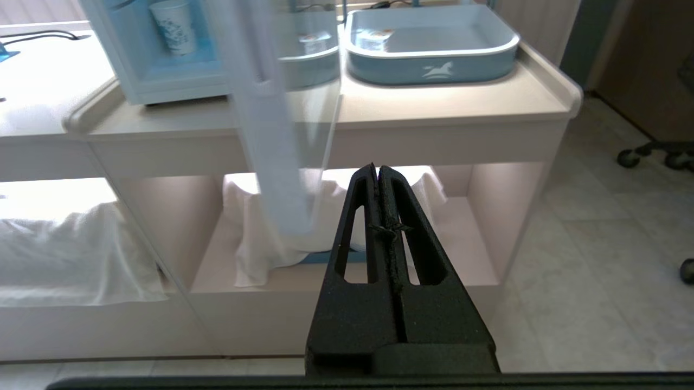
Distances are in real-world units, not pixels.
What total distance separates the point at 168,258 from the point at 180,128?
15.74 inches

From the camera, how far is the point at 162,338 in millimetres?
1094

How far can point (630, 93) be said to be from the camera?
2.105m

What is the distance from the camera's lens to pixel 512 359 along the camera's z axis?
1144 mm

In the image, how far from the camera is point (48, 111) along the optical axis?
67.8 cm

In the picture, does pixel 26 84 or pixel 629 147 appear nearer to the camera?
pixel 26 84

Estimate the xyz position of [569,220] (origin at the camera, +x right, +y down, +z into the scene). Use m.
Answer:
(0.989, 0.105, 1.566)

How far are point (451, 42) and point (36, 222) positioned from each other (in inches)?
45.57

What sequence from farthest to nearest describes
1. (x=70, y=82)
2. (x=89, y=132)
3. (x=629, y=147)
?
(x=629, y=147), (x=70, y=82), (x=89, y=132)

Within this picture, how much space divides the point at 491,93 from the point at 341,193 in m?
0.379

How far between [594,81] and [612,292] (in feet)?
5.388

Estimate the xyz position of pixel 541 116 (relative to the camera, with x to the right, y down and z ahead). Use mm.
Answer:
(315, -130, 571)

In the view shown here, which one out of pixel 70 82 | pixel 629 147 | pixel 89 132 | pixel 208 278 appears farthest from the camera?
pixel 629 147

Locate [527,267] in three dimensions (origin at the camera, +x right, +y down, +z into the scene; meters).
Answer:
(0.717, 0.281, 1.399)

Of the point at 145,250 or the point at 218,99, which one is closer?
the point at 218,99

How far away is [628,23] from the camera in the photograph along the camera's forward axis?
6.783 ft

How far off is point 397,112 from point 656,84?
2.161 metres

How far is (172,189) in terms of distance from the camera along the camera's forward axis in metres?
0.871

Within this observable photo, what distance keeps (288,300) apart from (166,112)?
0.561 m

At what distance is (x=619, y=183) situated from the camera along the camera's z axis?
1.718m

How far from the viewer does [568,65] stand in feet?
7.178

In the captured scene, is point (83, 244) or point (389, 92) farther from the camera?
point (83, 244)

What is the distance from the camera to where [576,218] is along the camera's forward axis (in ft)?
5.169
